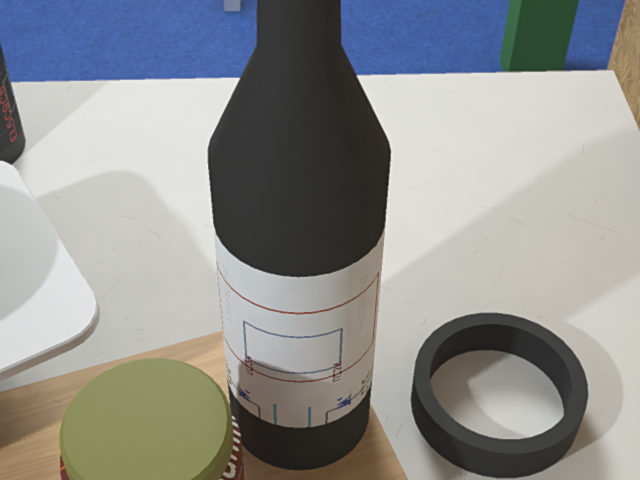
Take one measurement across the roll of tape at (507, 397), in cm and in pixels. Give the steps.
True span ≈ 9.0 cm
Edge pixels: (414, 367), (580, 422)
Span in the image = sqrt((580 - 414)^2 + (422 - 367)^2) = 175 px
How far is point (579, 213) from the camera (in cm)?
65.2
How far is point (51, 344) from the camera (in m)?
0.470
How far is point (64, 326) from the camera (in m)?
0.477
